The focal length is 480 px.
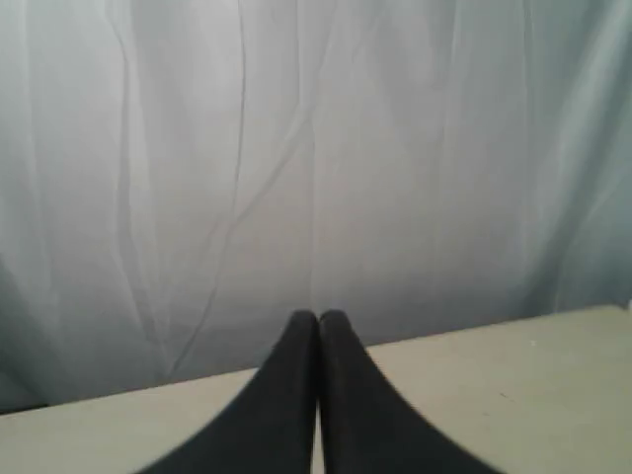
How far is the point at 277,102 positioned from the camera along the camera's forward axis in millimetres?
730

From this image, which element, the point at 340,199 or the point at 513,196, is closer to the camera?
the point at 340,199

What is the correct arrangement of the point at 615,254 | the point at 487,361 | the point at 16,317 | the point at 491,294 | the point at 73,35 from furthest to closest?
the point at 615,254 > the point at 491,294 > the point at 487,361 > the point at 16,317 > the point at 73,35

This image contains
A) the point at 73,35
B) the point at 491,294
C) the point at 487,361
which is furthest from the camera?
the point at 491,294

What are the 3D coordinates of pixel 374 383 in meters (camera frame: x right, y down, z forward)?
(0.010, 0.029, 0.084)

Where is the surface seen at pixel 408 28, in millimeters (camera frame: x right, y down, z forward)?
(145, -289, 760)

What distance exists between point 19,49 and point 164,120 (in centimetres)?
18.6

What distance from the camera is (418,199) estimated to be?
0.87 meters

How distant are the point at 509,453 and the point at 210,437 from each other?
0.59 meters

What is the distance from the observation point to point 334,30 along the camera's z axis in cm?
72.2

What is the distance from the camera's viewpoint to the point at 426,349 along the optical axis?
31.21 inches

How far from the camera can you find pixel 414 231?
881mm

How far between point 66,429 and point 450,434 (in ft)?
1.47

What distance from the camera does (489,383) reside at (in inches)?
27.43

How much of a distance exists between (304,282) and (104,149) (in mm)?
377

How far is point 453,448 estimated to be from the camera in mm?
65

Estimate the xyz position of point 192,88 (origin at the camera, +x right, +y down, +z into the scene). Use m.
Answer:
(-0.172, -0.176, 0.682)

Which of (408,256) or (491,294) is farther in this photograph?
(491,294)

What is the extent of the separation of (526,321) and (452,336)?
0.568ft

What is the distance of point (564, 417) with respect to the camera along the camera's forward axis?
622 millimetres

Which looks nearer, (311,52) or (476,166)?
(311,52)

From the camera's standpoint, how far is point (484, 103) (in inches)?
33.68

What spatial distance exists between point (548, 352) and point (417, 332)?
0.763 feet
